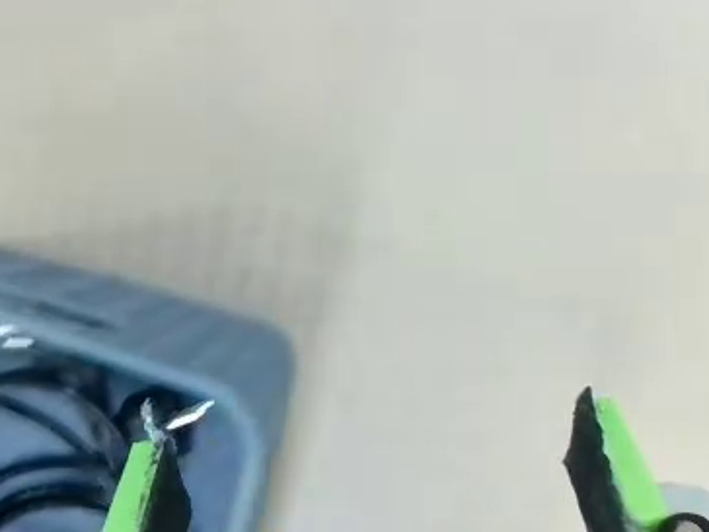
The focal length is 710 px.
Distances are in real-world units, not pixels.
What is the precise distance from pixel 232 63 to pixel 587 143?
17.2 centimetres

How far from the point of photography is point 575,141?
318 mm

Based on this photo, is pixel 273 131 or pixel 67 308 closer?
pixel 67 308

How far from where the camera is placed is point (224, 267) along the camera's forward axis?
342 millimetres

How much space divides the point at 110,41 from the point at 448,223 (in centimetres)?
19.1

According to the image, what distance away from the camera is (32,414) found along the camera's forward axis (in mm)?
326

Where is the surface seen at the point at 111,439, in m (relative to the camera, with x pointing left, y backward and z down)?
(0.115, -0.318, 0.084)

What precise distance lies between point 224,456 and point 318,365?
0.070 m

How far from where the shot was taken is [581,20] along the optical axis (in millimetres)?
309

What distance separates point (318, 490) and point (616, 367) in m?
0.163

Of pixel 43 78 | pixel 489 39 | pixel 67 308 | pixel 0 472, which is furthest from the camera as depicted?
pixel 0 472

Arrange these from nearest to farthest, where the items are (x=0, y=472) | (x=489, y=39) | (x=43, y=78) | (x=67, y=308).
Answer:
(x=67, y=308), (x=489, y=39), (x=43, y=78), (x=0, y=472)

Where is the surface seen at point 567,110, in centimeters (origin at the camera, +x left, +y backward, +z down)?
(-10.0, -31.6, -7.2)

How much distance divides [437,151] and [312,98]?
0.063 m

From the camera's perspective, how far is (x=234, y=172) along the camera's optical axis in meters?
0.335

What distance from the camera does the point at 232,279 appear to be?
34.2 cm

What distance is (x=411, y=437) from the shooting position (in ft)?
1.131

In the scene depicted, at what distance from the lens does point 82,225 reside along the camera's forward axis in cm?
34.7

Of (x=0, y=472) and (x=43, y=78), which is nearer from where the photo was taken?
(x=43, y=78)

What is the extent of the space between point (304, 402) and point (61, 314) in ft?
0.443

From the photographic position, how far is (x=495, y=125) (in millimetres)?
320

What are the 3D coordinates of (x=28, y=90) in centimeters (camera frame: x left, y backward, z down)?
(17.1, -33.9, -9.4)
